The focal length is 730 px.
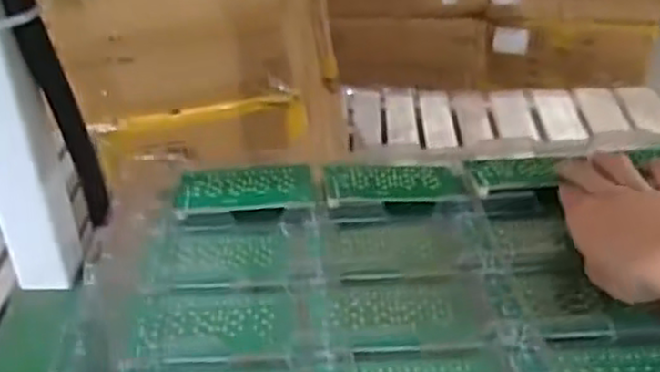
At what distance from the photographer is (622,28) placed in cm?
228.4

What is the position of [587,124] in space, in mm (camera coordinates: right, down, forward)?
(694, -166, 2004)

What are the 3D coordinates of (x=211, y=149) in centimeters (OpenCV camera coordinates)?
(-16.5, -5.0, 101.5)

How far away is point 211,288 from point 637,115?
1.848 m

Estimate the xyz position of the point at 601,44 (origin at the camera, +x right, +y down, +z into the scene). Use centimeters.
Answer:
(84.6, -44.2, 232.2)

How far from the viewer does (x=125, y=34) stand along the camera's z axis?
0.951m

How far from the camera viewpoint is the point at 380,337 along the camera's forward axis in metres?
0.457

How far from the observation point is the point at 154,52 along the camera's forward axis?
0.970 meters

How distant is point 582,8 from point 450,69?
0.444 metres

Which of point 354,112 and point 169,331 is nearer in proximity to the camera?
point 169,331

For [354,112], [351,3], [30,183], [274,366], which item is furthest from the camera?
[351,3]

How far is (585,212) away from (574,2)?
1943 millimetres

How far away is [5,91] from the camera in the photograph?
455 millimetres

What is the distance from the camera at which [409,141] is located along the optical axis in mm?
1973

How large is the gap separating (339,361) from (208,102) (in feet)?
2.083

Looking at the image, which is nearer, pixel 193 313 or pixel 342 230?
pixel 193 313

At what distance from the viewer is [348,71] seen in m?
2.394

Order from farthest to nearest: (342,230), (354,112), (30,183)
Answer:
(354,112)
(342,230)
(30,183)

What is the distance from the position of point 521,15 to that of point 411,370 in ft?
6.797

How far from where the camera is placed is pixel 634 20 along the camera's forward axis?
225.4cm

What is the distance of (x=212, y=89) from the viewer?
100.1 centimetres

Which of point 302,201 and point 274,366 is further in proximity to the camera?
point 302,201

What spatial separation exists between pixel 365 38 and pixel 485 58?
38.0cm
